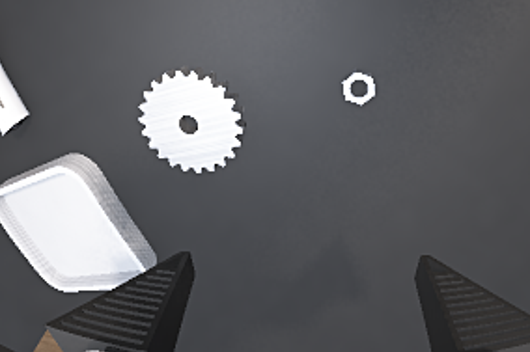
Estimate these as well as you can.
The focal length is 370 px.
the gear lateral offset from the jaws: 46 millimeters to the left.
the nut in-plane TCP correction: 24 millimeters to the right, then 45 millimeters up.
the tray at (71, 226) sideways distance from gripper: 158 millimeters to the left.
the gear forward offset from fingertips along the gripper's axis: 58 millimeters.
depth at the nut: 157 millimeters.
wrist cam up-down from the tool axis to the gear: 39 millimeters up.
